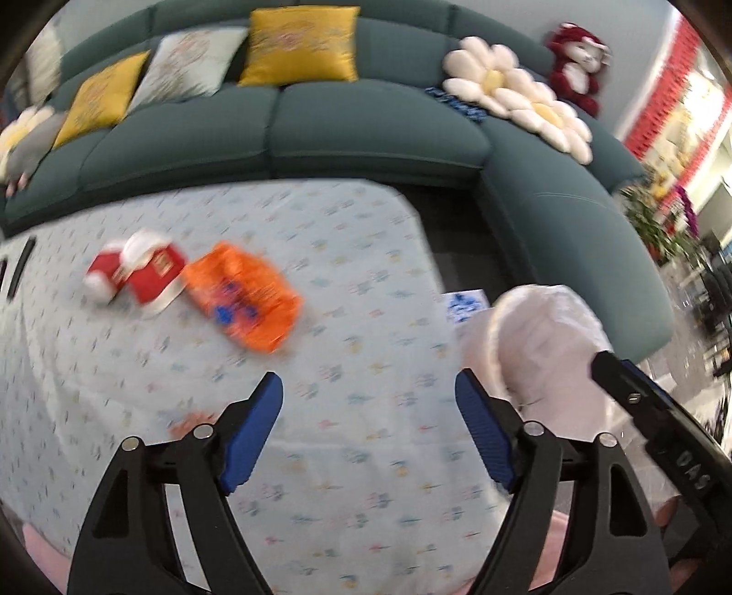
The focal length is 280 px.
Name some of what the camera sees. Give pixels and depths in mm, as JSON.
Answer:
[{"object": "tablecloth", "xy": [357, 284], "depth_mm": 332}]

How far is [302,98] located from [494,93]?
2.859 ft

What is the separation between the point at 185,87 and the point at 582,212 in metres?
1.351

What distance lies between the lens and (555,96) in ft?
3.356

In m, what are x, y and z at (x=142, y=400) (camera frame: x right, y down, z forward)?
(-0.237, 0.109, 0.213)

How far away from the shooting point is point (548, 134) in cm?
84.7

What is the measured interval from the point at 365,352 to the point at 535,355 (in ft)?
1.076

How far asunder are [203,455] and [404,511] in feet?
0.759

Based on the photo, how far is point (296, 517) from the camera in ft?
0.627

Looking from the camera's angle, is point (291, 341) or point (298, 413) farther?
point (291, 341)

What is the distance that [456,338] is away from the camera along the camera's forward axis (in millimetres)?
317

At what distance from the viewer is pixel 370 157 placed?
739mm

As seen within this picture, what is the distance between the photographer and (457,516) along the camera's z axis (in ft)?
0.685

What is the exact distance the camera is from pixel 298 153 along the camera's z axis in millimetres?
687

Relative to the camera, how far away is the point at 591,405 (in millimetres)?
301

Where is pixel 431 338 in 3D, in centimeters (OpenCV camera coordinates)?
(7.3, 4.7, 31.0)

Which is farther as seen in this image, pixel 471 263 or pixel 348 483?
pixel 471 263
